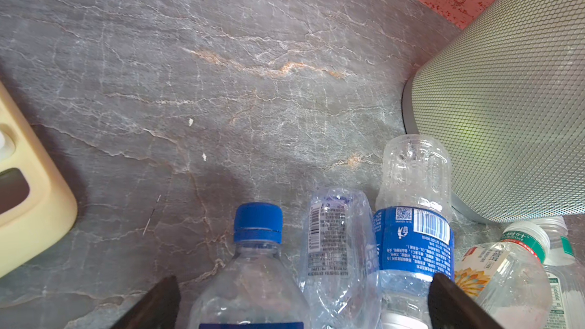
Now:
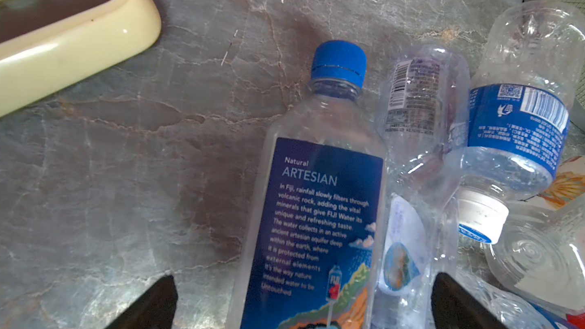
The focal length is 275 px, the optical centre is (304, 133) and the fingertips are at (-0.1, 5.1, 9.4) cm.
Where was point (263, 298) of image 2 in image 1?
out of view
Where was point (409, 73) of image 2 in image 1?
[320, 217]
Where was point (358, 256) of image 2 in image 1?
out of view
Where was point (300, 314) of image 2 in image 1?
out of view
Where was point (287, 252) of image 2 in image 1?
out of view
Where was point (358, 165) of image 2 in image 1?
out of view
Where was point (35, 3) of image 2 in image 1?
out of view
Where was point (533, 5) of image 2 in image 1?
[406, 137]
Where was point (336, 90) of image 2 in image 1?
[257, 251]
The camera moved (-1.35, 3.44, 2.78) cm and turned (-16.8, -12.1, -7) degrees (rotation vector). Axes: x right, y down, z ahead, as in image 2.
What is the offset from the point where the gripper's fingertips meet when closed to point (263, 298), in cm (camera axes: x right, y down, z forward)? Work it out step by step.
Match in image 1: out of view, so can't triangulate
Depth ≈ 10.8 cm
Right of the camera ≈ -1.6 cm
Down from the camera ≈ 6.1 cm
From the fingertips = (right, down, depth) - fingertips = (-1.6, 6.1, 10.8) - (-0.1, 5.1, 9.4) = (-1.5, 1.0, 1.4) cm
Between the fingers? maybe
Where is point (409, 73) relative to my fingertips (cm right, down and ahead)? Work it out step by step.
Match in image 1: (320, 217)
Lens distortion: small, but non-square pixels can throw off triangulation
Depth ≈ 16.1 cm
Right of the camera ≈ 6.2 cm
Down from the camera ≈ -3.3 cm
From the fingertips = (right, down, depth) - fingertips = (6.2, -3.3, 16.1) - (-0.1, 5.1, 9.4) = (6.3, -8.4, 6.7) cm
Between the fingers? no
